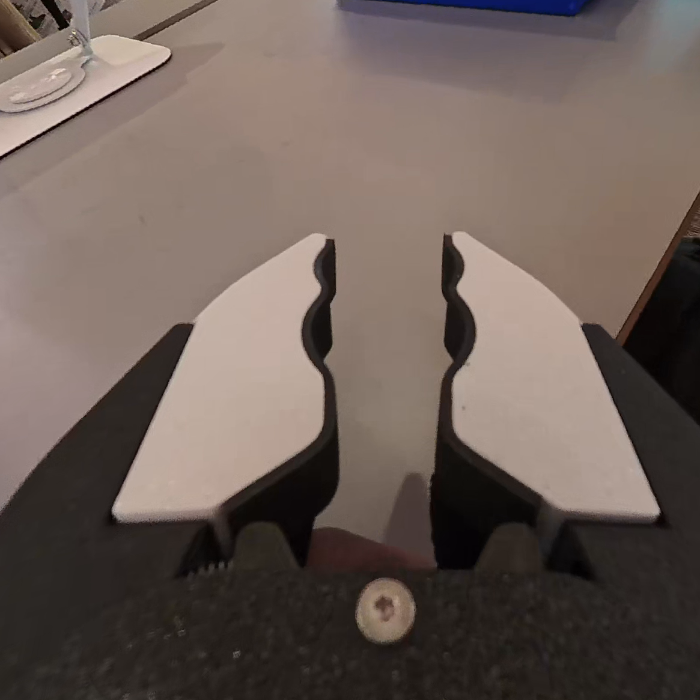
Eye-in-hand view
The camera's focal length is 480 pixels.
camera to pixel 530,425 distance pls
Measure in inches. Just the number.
2.9
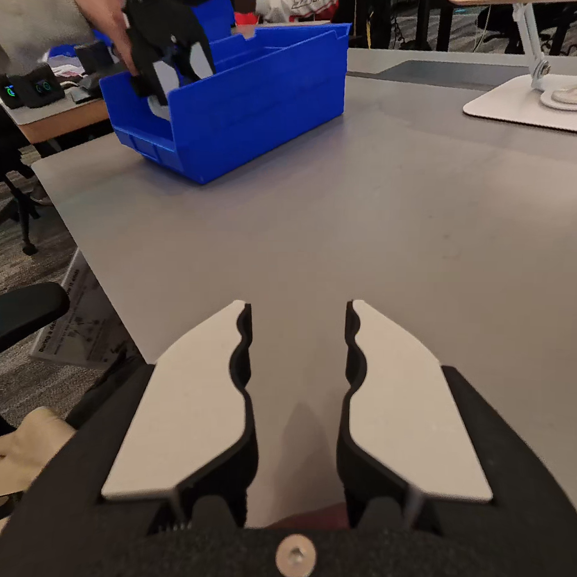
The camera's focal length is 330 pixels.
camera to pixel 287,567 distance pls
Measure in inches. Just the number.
1.8
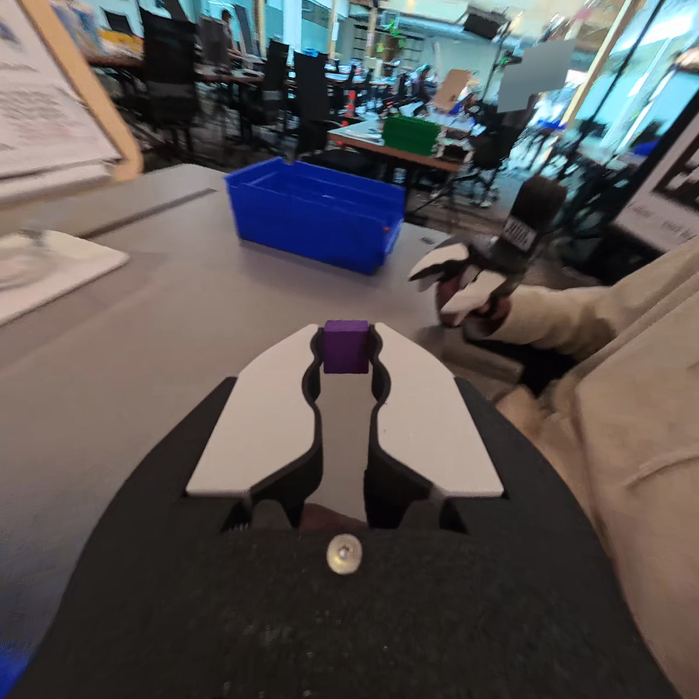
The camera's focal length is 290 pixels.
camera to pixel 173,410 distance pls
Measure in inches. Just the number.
11.2
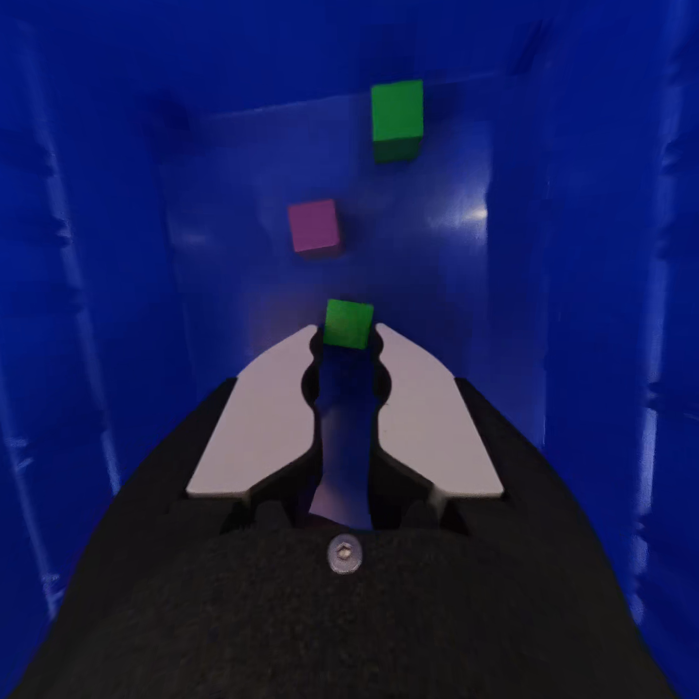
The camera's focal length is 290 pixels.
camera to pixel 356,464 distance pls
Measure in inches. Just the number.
6.4
